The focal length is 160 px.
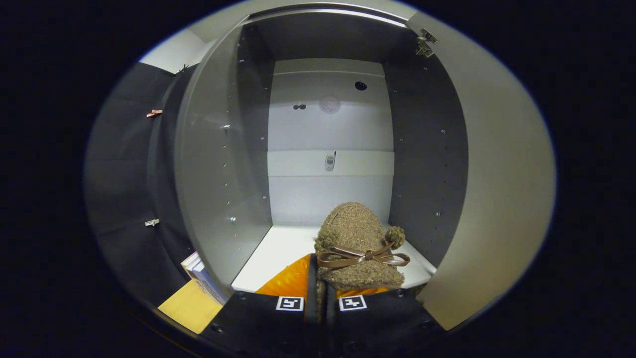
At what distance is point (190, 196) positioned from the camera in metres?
0.135

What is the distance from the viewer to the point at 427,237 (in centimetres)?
25.5

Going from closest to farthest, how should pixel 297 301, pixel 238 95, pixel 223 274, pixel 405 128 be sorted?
pixel 297 301 → pixel 223 274 → pixel 238 95 → pixel 405 128

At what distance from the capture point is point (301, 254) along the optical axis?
0.973 feet

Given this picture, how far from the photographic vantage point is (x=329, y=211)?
1.495 ft

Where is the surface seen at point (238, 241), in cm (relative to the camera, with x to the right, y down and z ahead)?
(-14.3, 11.0, 24.0)

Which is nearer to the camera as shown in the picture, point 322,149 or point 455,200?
point 455,200

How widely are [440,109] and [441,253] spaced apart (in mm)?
283

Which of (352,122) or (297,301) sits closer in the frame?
(297,301)

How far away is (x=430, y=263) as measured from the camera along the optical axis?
224 millimetres

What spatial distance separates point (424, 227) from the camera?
27.4 cm

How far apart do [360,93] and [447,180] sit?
1.206ft

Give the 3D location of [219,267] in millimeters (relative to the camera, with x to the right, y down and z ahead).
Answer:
(-143, 130, 166)

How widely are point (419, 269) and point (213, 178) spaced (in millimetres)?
369

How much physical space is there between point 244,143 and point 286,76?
31.3cm

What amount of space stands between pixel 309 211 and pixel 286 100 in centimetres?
37.4

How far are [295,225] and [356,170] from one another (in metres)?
0.248

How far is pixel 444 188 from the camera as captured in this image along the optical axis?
0.216m

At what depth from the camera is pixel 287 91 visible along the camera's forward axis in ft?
1.293

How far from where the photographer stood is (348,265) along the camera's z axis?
0.113 meters

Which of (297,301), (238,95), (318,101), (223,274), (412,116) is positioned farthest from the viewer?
(318,101)

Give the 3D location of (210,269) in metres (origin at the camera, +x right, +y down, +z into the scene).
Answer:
(-0.144, 0.125, 0.147)

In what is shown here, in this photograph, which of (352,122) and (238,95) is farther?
(352,122)
